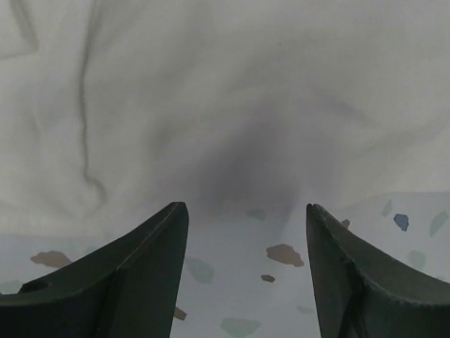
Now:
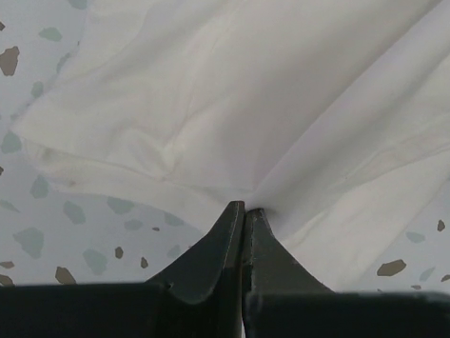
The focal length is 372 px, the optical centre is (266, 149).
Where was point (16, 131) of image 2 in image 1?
out of view
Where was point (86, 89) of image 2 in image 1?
out of view
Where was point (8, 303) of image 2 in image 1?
on the gripper
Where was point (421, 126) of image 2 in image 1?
out of view
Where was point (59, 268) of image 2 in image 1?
out of view
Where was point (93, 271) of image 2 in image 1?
out of view
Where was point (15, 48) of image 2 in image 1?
out of view
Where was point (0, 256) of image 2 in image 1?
out of view
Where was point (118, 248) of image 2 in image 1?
out of view
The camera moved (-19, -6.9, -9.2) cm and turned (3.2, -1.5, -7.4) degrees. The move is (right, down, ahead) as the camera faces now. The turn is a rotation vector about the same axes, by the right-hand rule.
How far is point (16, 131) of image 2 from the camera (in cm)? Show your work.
Same point in image 1: out of view, so can't triangulate
Estimated depth ~ 23.8 cm
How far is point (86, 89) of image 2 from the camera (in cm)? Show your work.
Same point in image 1: out of view, so can't triangulate
Estimated depth ~ 22.9 cm
